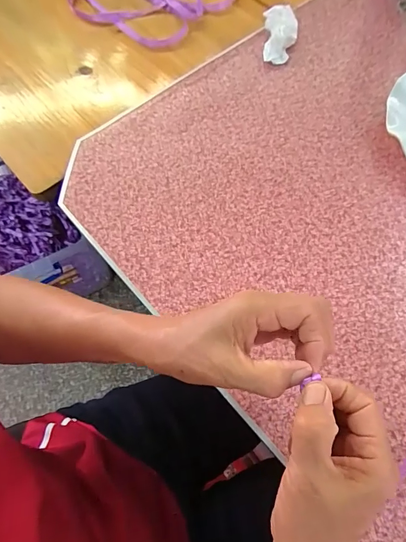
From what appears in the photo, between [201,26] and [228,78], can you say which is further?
[201,26]

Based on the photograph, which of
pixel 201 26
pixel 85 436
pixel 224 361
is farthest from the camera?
pixel 201 26

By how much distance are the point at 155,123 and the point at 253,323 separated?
35.3 centimetres

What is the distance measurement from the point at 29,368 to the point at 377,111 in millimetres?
1099

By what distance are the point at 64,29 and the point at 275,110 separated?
0.399 m

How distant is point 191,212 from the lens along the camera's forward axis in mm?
428

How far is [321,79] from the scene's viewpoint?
1.637ft

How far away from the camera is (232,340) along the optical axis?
241 mm

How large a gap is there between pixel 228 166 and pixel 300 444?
337 millimetres

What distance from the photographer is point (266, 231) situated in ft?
1.322

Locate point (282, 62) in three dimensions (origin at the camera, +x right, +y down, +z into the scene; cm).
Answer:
(11.1, -27.4, 51.9)

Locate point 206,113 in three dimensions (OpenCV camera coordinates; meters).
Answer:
(0.009, -0.194, 0.495)

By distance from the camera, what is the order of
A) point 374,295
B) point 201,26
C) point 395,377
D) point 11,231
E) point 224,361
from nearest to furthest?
point 224,361
point 395,377
point 374,295
point 201,26
point 11,231

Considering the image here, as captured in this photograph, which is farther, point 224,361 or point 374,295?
point 374,295

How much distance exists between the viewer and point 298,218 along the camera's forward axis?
40.6 cm

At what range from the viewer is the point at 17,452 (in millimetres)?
296

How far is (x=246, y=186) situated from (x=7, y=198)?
935 millimetres

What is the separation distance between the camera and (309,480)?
0.193m

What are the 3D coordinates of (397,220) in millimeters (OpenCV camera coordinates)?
(213, -53, 389)

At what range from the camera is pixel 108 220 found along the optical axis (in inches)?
17.05

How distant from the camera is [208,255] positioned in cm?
39.7

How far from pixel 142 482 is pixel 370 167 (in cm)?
43.9

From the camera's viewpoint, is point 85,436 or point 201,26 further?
point 201,26
